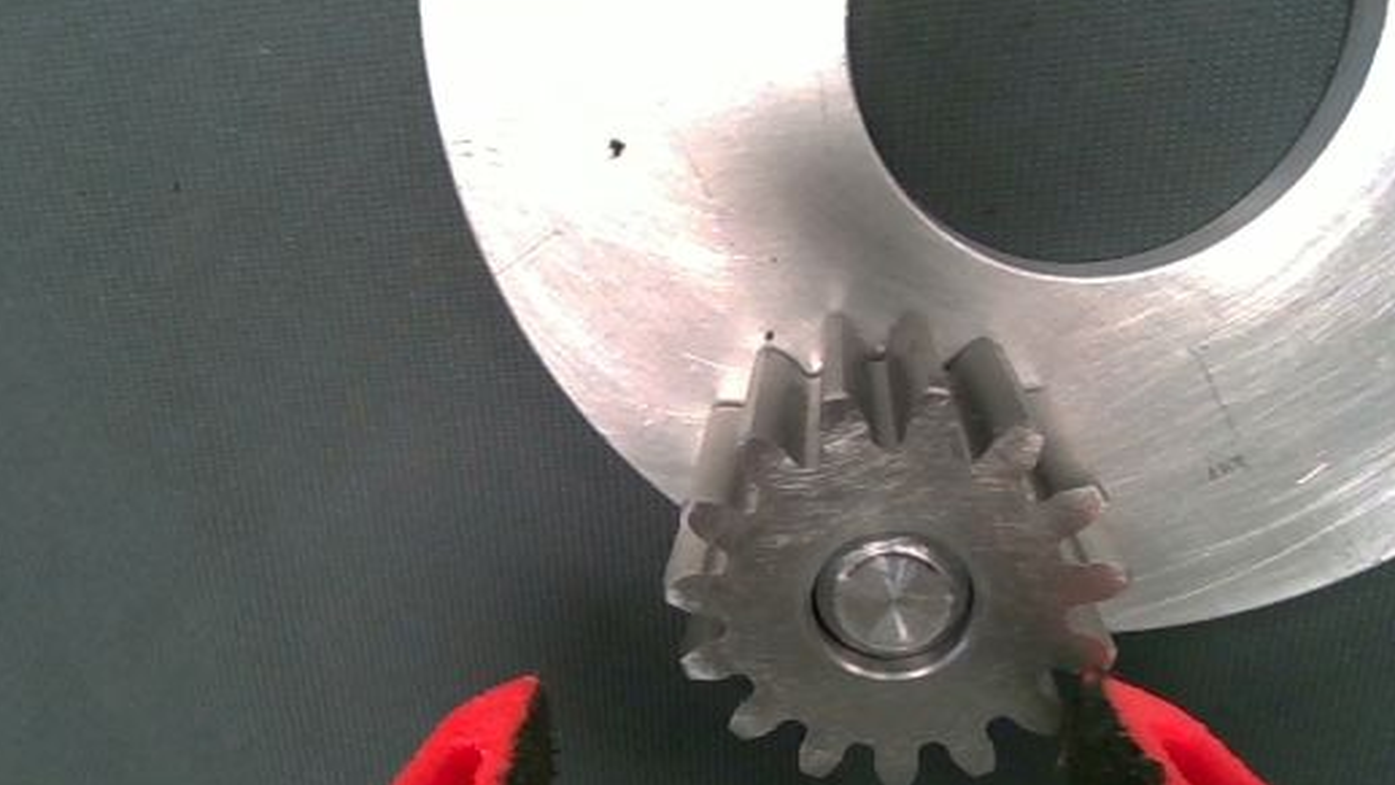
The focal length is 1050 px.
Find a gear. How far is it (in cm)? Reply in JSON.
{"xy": [870, 567], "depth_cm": 9.1}
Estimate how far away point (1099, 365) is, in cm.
11.1
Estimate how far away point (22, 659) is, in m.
0.15
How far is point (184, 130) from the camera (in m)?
0.12
